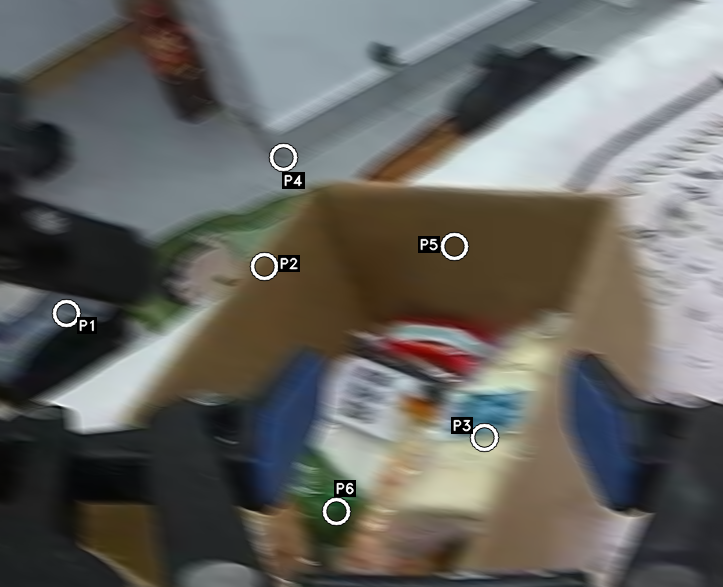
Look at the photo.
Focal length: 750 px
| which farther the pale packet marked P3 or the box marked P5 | the box |
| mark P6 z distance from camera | 28 cm |
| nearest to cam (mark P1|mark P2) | mark P2 |
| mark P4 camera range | 144 cm |
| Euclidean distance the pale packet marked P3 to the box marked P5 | 10 cm |
